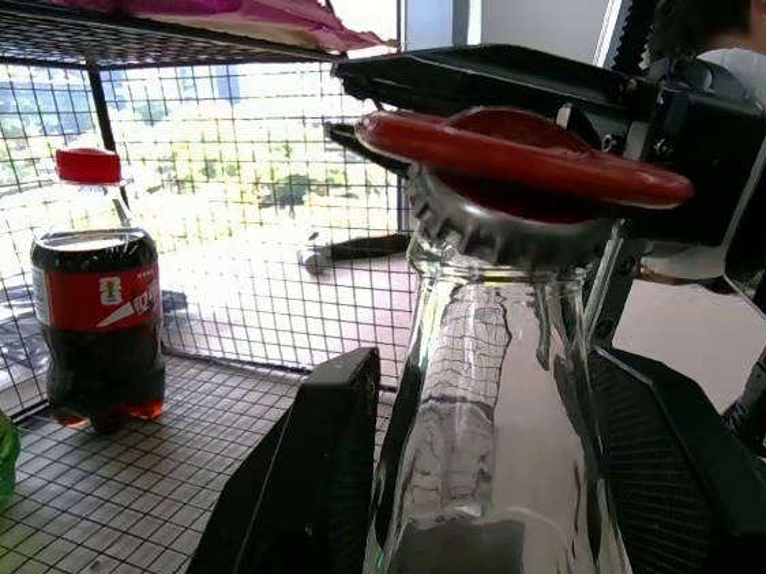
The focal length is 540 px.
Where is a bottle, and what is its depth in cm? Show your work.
Pixel: (96, 262)
Edge pixels: (85, 148), (108, 431)
Size in the image = sqrt((108 - 85)^2 + (431 - 148)^2) = 284 px
True size ≈ 15.9 cm
Distance from the camera = focal length * true size / size in the image = 540 * 15.9 / 284 = 30.2 cm
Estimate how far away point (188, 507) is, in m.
0.262
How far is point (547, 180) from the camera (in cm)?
6.5
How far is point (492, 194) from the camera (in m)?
0.070
